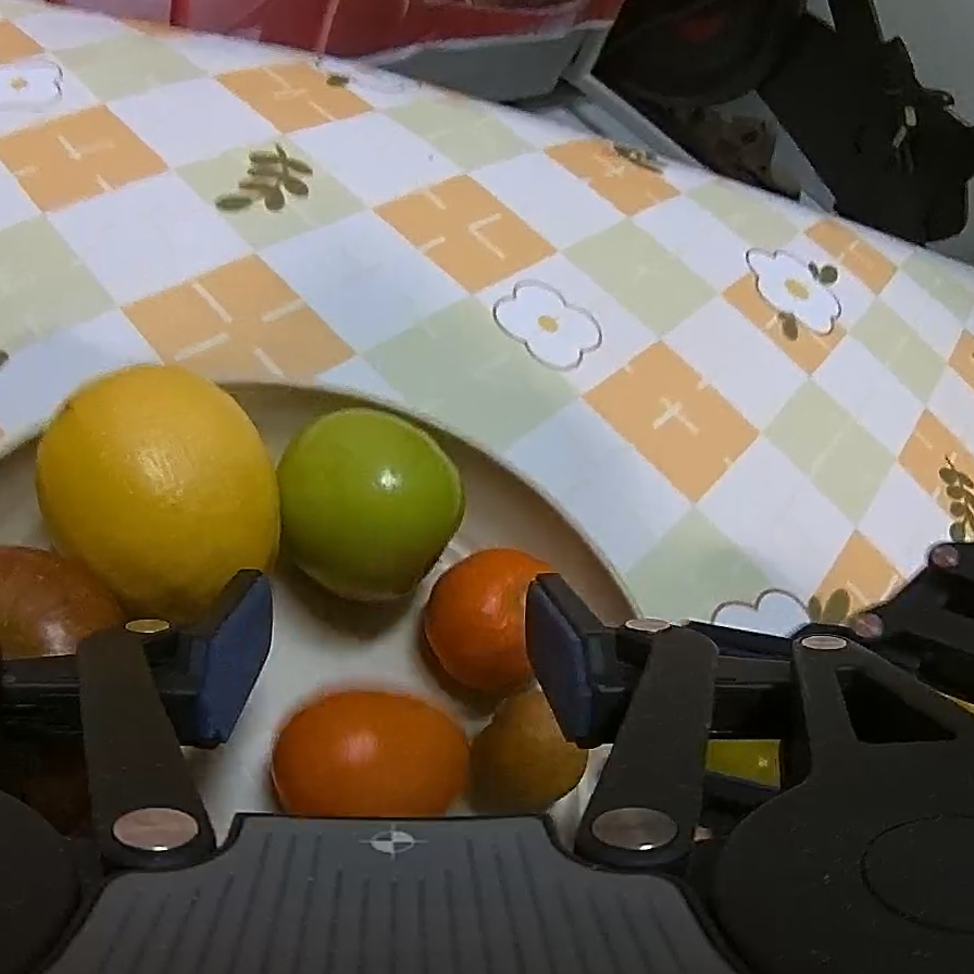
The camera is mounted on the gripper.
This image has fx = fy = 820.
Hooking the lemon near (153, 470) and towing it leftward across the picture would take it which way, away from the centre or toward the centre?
Away from the centre
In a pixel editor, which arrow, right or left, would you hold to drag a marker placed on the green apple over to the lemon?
Left
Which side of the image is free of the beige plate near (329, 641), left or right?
Right
